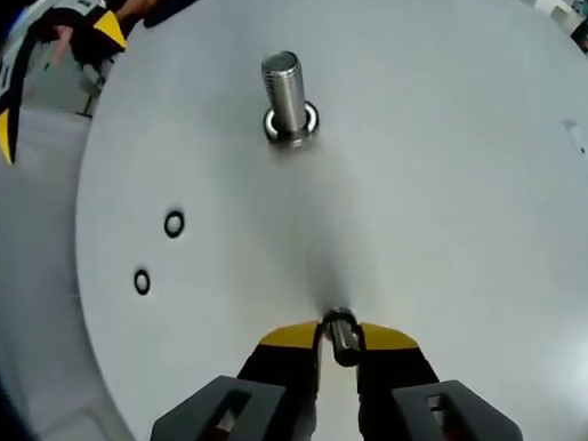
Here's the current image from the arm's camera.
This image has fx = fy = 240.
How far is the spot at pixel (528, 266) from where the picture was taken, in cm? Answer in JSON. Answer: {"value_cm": 11.6}
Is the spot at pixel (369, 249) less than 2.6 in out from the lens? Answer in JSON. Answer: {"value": false}
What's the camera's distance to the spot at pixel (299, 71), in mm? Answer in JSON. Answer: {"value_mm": 99}
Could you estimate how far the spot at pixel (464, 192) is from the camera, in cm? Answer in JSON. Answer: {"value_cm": 13.6}
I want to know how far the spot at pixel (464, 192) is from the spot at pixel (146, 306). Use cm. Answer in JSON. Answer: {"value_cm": 24.2}
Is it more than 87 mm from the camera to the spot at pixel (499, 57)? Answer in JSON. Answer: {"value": true}
